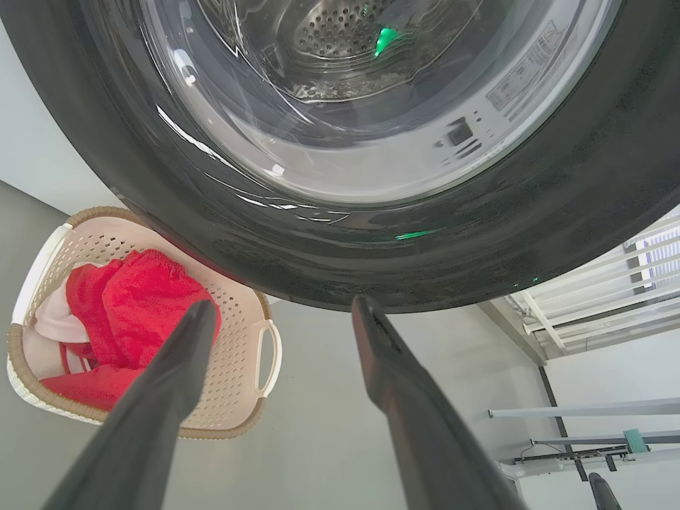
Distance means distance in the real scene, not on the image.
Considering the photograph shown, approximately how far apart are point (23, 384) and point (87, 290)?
0.127 metres

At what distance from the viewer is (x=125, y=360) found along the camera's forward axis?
0.339 meters

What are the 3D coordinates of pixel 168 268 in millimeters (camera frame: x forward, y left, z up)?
(378, 198, -17)

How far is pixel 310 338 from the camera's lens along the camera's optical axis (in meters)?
0.719

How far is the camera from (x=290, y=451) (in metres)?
0.560

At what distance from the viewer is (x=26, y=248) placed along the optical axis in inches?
14.28

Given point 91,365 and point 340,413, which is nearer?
point 91,365

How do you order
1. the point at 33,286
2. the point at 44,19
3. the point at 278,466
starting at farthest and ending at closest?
the point at 278,466 → the point at 33,286 → the point at 44,19

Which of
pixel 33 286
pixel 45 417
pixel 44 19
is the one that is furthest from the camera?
pixel 45 417

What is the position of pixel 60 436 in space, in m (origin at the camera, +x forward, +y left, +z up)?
(0.326, 0.295, -0.195)

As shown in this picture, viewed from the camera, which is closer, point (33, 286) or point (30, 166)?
point (33, 286)

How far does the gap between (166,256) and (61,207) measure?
6.18 inches

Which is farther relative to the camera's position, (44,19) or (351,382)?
(351,382)

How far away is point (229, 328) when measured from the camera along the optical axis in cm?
48.3

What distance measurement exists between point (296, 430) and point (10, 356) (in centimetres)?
45.5

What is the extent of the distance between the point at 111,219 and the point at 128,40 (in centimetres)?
19.5

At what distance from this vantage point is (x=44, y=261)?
0.258 metres

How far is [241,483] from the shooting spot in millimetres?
467

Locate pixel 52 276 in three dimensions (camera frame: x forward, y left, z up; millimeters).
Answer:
(311, 291, -23)

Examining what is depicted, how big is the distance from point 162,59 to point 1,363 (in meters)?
0.349

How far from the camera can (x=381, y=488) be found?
0.704 metres

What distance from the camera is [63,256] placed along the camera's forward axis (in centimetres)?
31.4

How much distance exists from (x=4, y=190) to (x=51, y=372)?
234 millimetres
